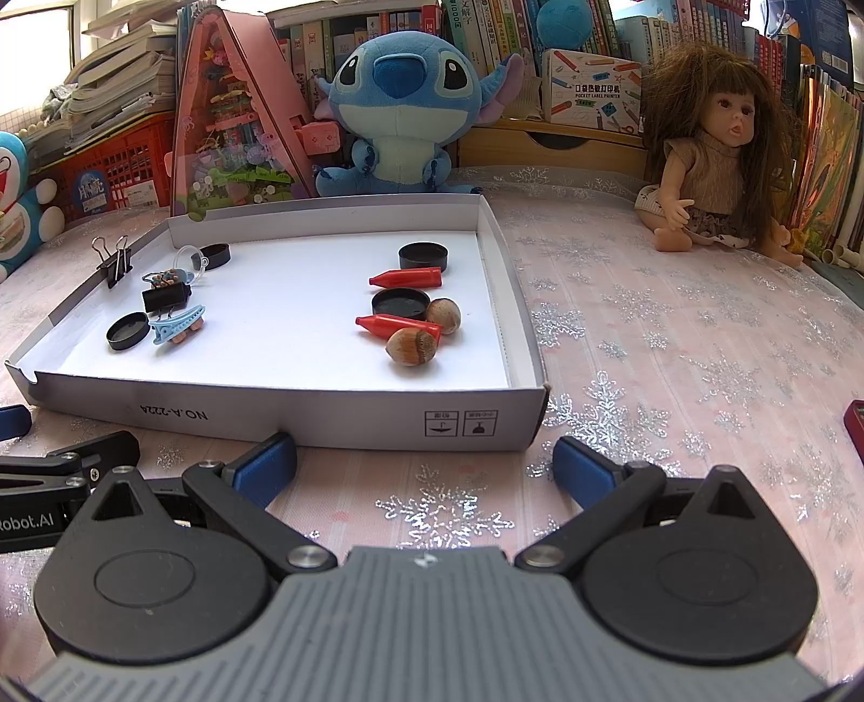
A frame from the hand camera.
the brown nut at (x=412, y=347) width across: 0.023 metres
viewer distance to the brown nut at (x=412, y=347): 0.189 metres
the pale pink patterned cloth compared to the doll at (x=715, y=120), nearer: The pale pink patterned cloth
